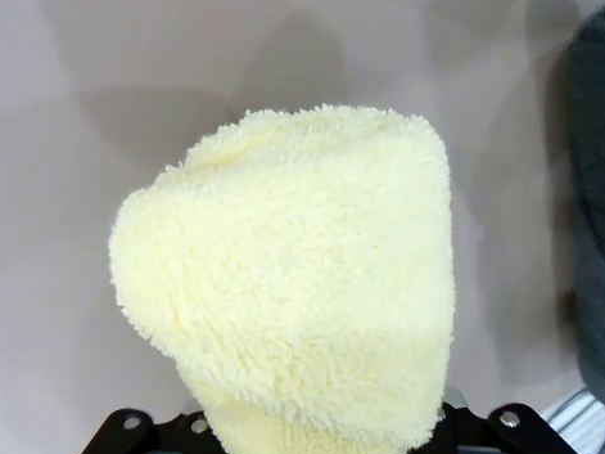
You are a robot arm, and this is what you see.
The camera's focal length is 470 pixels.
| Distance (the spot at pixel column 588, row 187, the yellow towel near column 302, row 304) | 15.5 centimetres |
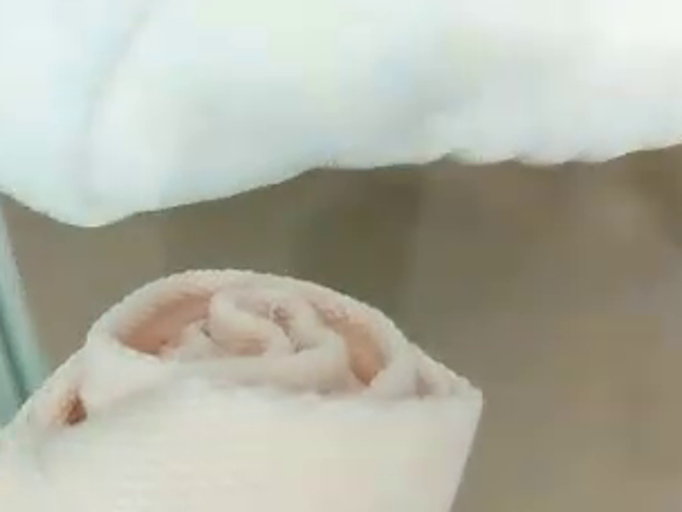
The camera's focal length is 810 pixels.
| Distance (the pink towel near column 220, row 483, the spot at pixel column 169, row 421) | 0.9 centimetres |
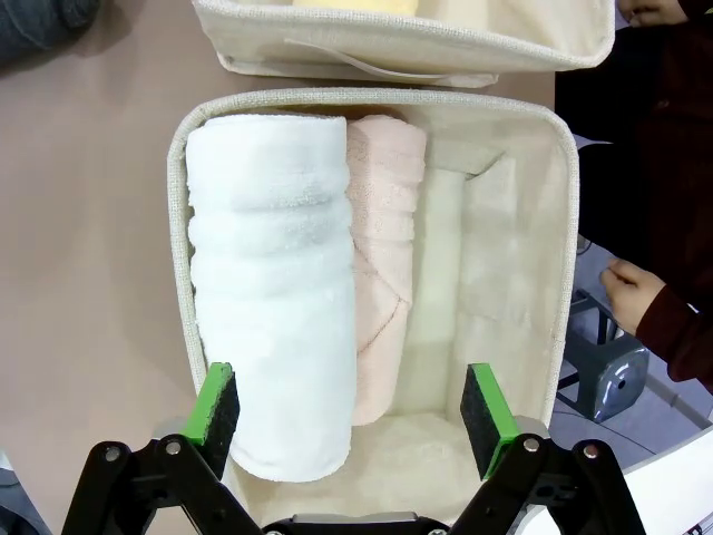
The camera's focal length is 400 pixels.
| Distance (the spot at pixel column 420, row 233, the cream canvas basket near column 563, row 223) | 12.0 centimetres |
